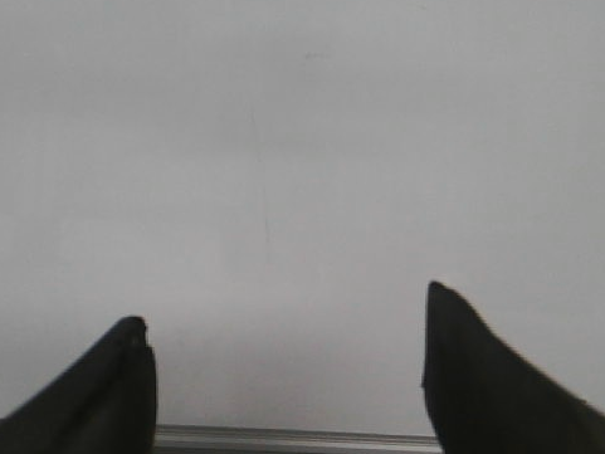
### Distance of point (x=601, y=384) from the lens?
38.2 centimeters

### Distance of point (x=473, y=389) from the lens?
9.4 centimeters

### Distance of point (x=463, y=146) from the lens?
30.3 centimeters

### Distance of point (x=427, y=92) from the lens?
28.9 centimeters

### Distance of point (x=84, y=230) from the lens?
32.7 centimeters

